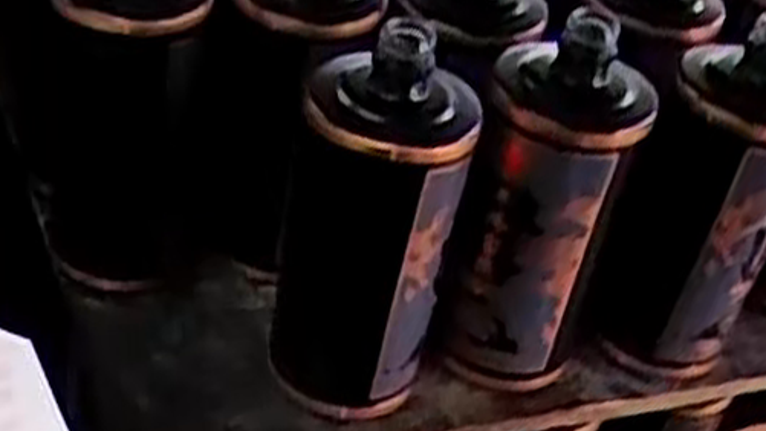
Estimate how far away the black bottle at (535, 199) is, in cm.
62.1
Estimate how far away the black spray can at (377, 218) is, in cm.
59.0
